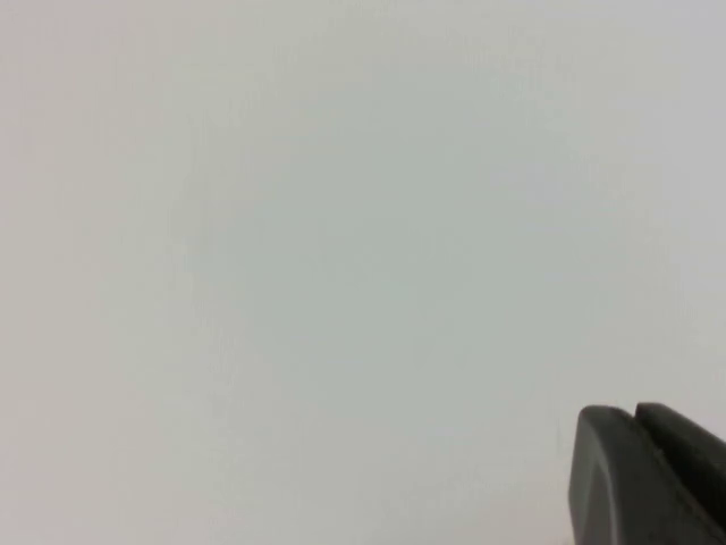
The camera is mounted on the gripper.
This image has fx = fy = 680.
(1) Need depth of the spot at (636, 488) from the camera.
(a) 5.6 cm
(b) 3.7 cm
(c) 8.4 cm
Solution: c
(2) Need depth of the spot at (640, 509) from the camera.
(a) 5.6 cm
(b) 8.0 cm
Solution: b
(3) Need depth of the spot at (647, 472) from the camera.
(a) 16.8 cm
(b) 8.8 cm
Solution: b
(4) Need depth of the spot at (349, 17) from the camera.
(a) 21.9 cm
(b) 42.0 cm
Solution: b
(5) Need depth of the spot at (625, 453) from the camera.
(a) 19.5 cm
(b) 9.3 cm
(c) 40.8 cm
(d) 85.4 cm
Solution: b
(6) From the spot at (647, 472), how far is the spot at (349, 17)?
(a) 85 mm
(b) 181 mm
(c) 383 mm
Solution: c
